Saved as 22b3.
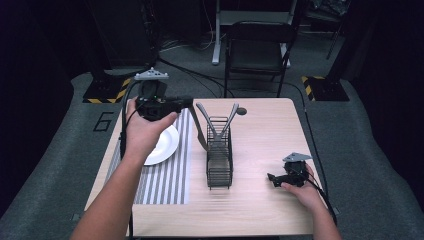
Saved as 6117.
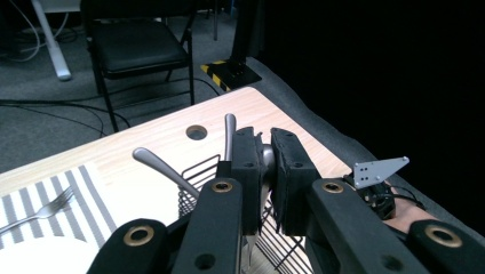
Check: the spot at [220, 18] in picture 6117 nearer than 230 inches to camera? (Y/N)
Y
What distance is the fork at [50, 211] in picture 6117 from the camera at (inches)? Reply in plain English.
The camera is separated from the fork at [50, 211] in picture 6117 by 15.8 inches.
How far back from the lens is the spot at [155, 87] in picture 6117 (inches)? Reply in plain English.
The camera's distance to the spot at [155, 87] in picture 6117 comes out to 64.5 inches.
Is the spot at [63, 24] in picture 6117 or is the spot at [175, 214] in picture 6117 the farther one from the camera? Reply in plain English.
Comparing the spot at [175, 214] in picture 6117 and the spot at [63, 24] in picture 6117, the more distant object is the spot at [63, 24] in picture 6117.
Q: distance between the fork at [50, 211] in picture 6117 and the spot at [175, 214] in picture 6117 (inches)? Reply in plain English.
distance from the fork at [50, 211] in picture 6117 to the spot at [175, 214] in picture 6117 is roughly 7.8 inches
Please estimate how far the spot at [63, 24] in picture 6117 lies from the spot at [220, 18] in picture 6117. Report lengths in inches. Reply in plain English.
The estimated distance from the spot at [220, 18] in picture 6117 to the spot at [63, 24] in picture 6117 is 54.4 inches.
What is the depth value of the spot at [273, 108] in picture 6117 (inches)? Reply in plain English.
The camera sees the spot at [273, 108] in picture 6117 at a depth of 27.3 inches.
